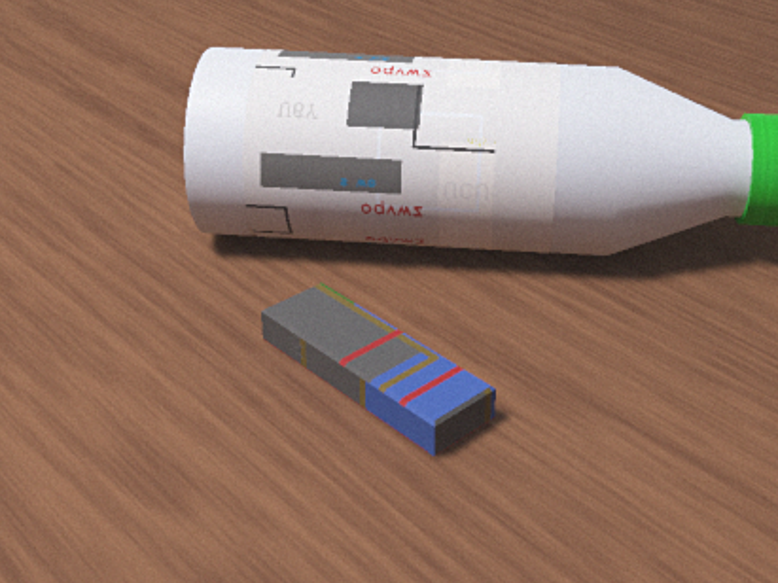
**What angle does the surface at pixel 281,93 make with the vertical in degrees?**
56°

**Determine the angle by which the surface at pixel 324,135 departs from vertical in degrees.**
32°

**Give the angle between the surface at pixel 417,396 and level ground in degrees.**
2°

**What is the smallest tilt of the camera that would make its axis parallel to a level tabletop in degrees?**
32°

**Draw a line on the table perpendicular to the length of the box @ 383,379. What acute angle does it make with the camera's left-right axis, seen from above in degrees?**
42°

